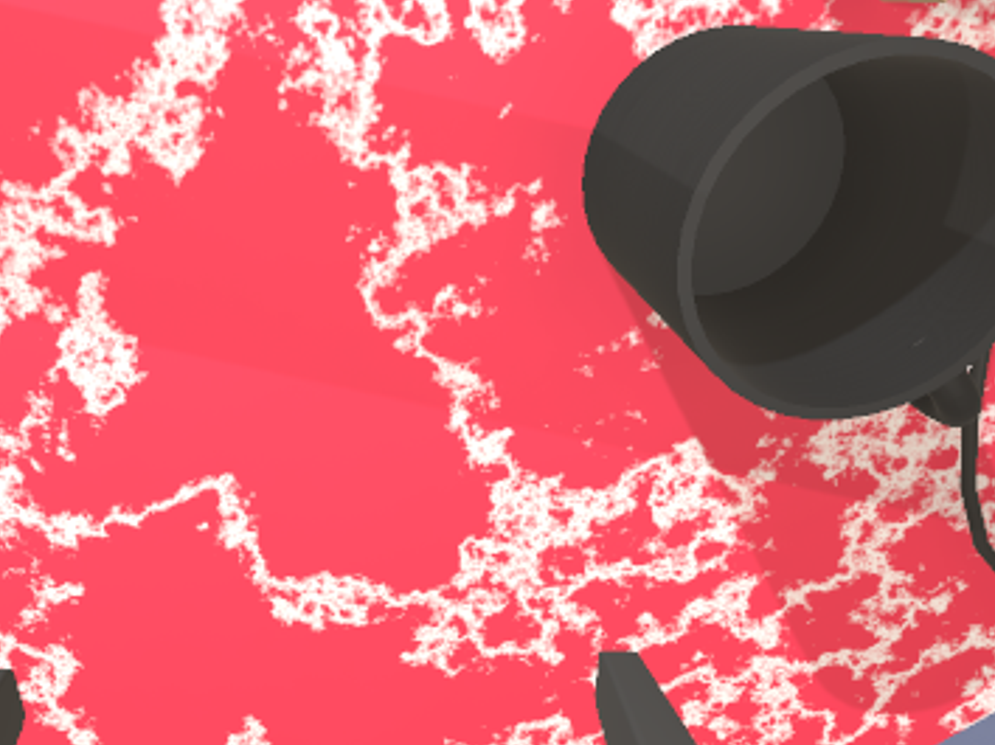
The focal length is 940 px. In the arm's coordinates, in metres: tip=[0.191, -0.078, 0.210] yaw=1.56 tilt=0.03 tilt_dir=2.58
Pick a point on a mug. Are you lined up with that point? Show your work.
Mug: pixel (827, 212)
Where the gripper would land: (341, 250)
Error right in the image ≈ 0.147 m
Error up in the image ≈ 0.008 m
Image right, in the arm's axes = (cos(yaw), sin(yaw)) = (cos(1.56), sin(1.56)) = (0.011, 1.000)
Image up, in the arm's axes = (-sin(yaw), cos(yaw)) = (-1.000, 0.011)
Move = error right × image right + error up × image up = 0.147 × (0.011, 1.000) + 0.008 × (-1.000, 0.011) = (-0.006, 0.147) m
Target = tip + move = (0.191, -0.078) + (-0.006, 0.147) = (0.185, 0.069) m
Length of the move = √((-0.006)² + 0.147²) = 0.147 m
Lined up (within 0.02 m)? 0.147 ≥ 0.02, so no
